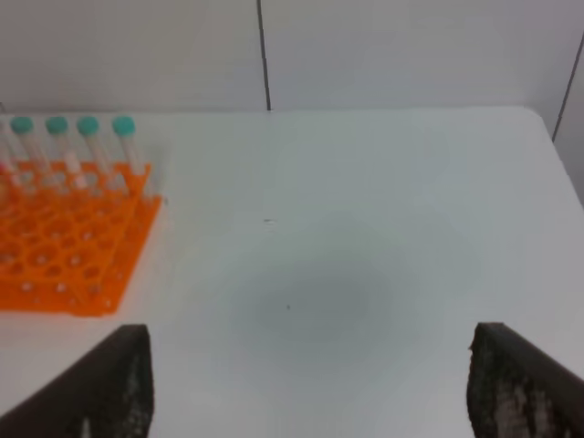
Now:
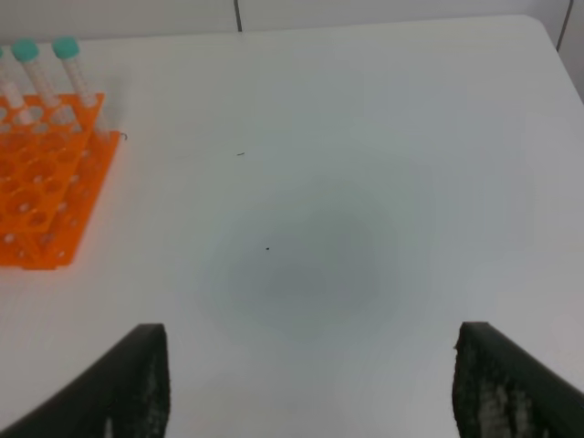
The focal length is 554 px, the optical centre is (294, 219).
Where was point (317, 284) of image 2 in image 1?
[331, 340]
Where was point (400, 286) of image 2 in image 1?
[405, 345]
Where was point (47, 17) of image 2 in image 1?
[100, 92]
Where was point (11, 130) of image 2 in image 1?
[69, 193]
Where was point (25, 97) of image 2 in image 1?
[82, 164]
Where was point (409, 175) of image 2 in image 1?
[416, 246]
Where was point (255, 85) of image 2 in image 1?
[282, 158]
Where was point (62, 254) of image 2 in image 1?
[108, 303]
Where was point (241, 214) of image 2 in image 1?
[265, 274]
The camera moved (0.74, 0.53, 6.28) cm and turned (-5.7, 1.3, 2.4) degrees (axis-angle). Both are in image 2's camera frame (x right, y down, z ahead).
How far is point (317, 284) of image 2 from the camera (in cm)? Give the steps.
Same point in image 1: (331, 340)
Lens distortion: small
With the camera's turn undone = (331, 340) rotated by (5.7, -1.3, -2.4) degrees = (322, 282)
Parallax in x = 322 - 317 = 5 px, too small to triangulate
Estimated depth: about 43.4 cm
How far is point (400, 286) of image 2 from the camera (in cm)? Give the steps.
Same point in image 1: (405, 345)
Lens distortion: small
With the camera's turn undone = (405, 345) rotated by (5.7, -1.3, -2.4) degrees = (394, 283)
Parallax in x = 394 - 400 = -6 px, too small to triangulate
Estimated depth: about 42.8 cm
